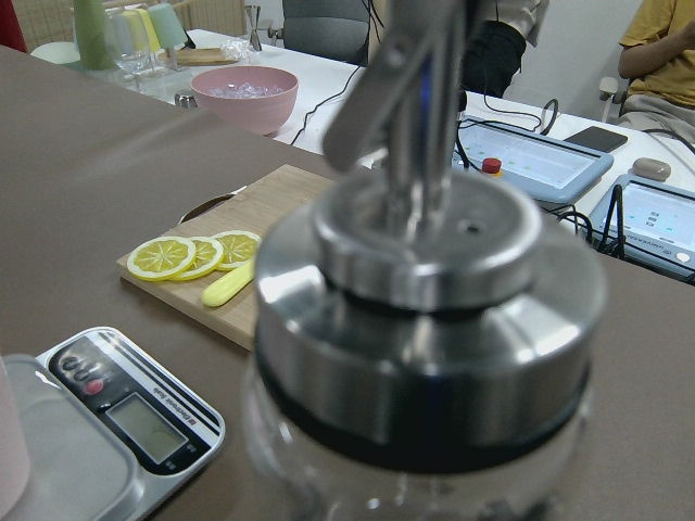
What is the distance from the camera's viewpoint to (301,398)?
18.2cm

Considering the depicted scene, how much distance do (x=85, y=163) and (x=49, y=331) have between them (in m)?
0.300

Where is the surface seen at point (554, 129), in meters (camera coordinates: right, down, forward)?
(0.416, -0.262, 1.016)

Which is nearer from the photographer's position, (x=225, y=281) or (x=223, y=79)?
(x=225, y=281)

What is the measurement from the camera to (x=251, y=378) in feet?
1.126

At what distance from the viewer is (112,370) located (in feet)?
1.096

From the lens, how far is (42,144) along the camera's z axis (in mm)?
654

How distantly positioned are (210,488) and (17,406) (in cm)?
12.1

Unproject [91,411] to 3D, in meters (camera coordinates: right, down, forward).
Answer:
(-0.158, 0.094, 0.308)

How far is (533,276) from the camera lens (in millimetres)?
201

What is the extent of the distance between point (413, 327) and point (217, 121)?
64.2 centimetres

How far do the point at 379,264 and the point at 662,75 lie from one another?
1.839 metres

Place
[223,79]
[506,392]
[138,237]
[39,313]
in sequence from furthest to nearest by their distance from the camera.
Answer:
[223,79], [138,237], [39,313], [506,392]

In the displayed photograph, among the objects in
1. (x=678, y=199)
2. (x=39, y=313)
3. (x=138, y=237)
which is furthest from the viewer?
(x=678, y=199)

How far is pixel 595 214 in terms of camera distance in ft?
2.324

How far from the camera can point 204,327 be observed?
400 millimetres

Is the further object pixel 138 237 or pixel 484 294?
pixel 138 237

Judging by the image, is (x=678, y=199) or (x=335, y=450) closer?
(x=335, y=450)

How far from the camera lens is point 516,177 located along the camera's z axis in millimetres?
784

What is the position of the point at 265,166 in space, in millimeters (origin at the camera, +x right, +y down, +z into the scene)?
(-104, -115, 626)

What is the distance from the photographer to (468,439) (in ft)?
0.568

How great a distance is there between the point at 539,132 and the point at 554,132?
0.094ft

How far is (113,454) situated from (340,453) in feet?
0.512
